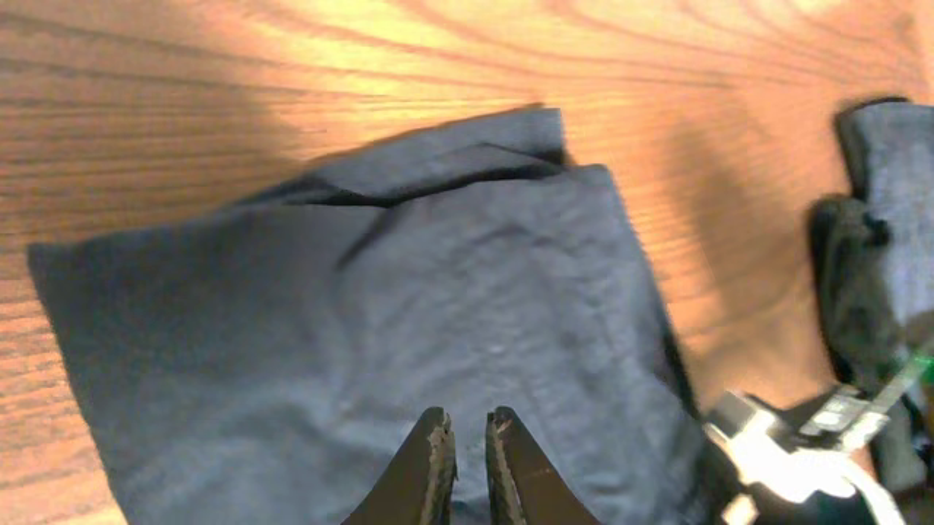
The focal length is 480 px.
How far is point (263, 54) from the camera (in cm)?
19.3
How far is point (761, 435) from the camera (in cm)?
21.0
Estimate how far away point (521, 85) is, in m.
0.266
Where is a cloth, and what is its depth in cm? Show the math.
Pixel: (419, 282)
Opposite edges: (104, 462), (660, 299)
Apparent size = sqrt((660 - 104)^2 + (462 - 299)^2) = 579 px
Actual size: about 28.3 cm
Distance = focal length * actual size / apparent size = 480 * 28.3 / 579 = 23.5 cm
